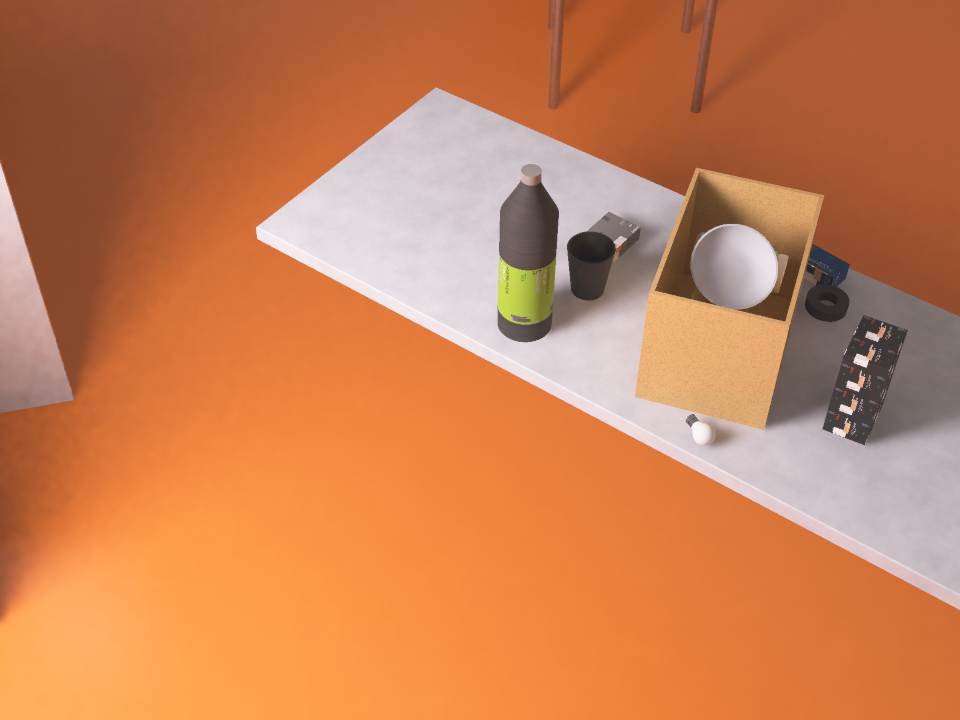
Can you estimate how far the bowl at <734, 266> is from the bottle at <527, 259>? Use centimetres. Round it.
31 cm
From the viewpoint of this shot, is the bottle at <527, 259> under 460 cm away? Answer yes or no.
yes
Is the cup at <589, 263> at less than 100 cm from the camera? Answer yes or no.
no
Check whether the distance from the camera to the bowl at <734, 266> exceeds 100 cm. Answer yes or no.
yes
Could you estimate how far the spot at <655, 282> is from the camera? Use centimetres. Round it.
194 cm
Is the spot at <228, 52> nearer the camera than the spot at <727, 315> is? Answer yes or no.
no
